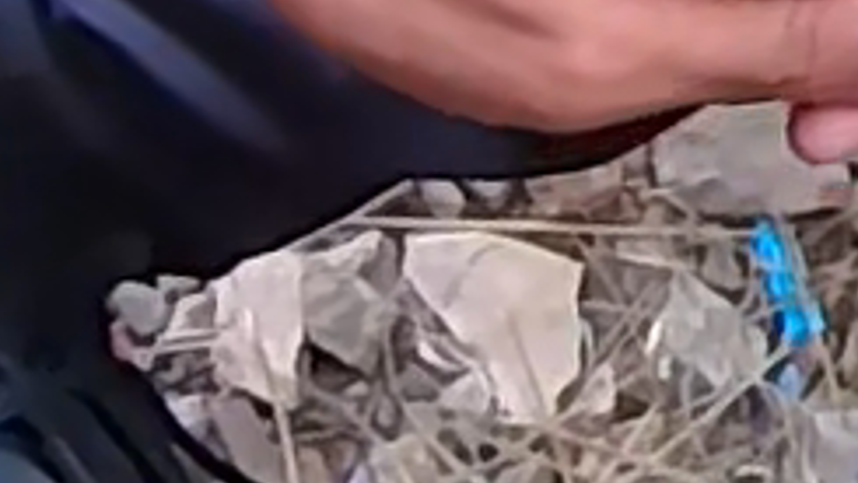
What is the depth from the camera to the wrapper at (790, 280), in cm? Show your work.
Edge pixels: (765, 220), (805, 351)
True span parallel to the image plane ≈ 7.0 cm
Span in the image = √((805 − 765)² + (351 − 220)²) = 137 px
Focal length ≈ 2010 px
Depth = focal length × true span ÷ span in the image = 2010 × 7.0 ÷ 137 = 102.7 cm
